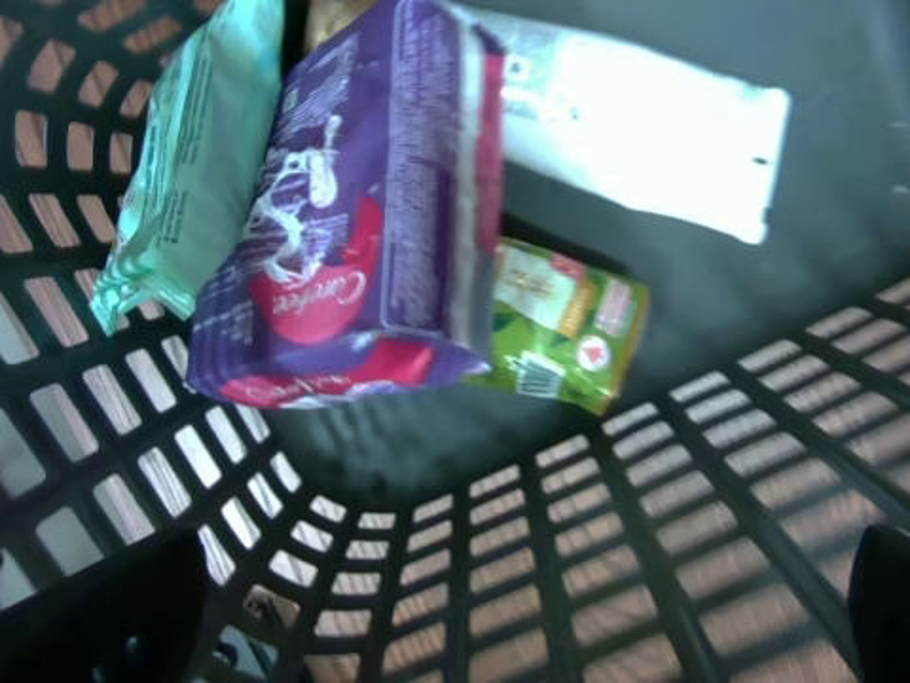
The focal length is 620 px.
Would shifting the barcode at x=539, y=376 a little to the left in the picture bring it closer to the mint-green packet at x=184, y=211 there?
Answer: yes
Suppose a light puff of air blows the barcode at x=539, y=376 slightly toward the camera's right. Do the barcode at x=539, y=376 and the mint-green packet at x=184, y=211 end up further apart or closer together?
Answer: further apart
